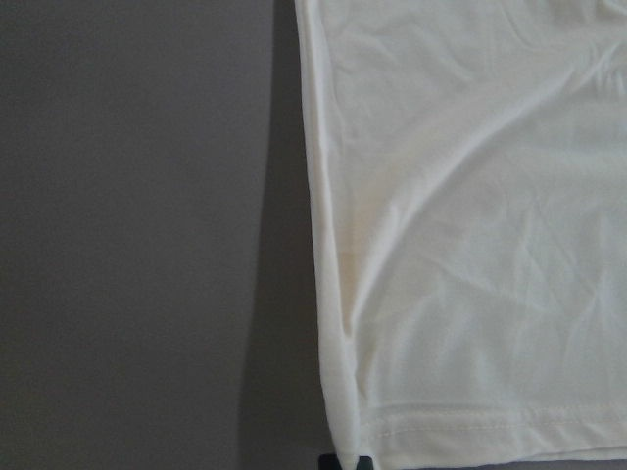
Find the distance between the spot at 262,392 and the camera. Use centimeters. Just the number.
17.8

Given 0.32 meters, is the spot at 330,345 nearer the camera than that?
Yes

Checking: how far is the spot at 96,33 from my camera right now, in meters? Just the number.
0.172

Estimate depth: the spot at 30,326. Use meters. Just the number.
0.159

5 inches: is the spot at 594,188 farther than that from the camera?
Yes

